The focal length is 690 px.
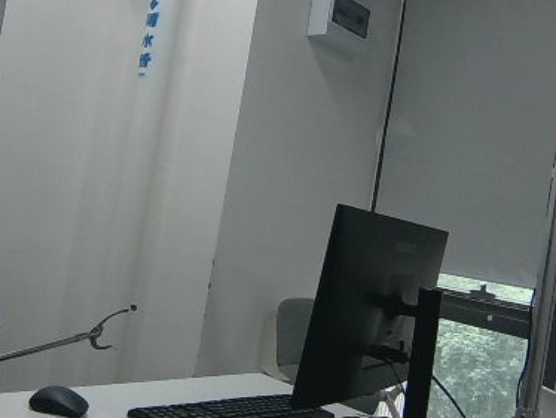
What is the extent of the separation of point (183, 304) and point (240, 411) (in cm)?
124.5

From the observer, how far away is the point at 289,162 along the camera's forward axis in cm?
287.2

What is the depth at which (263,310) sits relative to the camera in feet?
9.179

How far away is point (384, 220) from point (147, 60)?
1908 mm

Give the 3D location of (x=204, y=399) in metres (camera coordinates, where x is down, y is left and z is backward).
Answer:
(0.415, 0.161, -1.505)

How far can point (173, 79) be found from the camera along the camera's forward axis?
2.802m

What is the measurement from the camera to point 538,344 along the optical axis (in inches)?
54.22

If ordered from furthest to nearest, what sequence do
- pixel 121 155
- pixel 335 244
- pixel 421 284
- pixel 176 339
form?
pixel 121 155
pixel 176 339
pixel 421 284
pixel 335 244

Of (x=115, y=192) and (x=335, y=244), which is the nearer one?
(x=335, y=244)

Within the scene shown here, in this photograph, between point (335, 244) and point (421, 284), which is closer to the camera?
point (335, 244)

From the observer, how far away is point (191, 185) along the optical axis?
267.1 centimetres

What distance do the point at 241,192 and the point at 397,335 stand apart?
141.9 cm

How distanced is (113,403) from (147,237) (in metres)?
1.447

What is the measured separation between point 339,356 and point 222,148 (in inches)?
62.51

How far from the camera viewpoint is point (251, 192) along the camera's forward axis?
269.8 cm

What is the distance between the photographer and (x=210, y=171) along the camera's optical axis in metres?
2.626

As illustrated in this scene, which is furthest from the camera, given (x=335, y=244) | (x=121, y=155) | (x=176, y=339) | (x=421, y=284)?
(x=121, y=155)

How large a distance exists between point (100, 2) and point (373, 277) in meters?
2.063

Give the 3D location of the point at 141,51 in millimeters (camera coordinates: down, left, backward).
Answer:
(-671, 579, -2913)

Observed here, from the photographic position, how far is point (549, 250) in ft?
4.566

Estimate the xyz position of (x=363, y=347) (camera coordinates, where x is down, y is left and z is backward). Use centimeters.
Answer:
(23.8, -14.7, -119.5)

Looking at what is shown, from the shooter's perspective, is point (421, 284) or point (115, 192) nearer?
point (421, 284)

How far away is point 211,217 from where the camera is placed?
2.587 m
